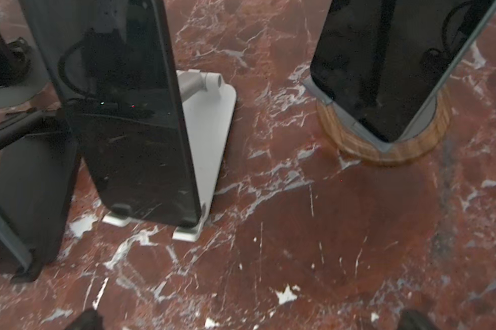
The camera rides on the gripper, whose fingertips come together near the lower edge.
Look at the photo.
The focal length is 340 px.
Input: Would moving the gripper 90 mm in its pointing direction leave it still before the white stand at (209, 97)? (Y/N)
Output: Y
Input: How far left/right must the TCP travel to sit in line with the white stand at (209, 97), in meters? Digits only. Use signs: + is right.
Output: -0.026
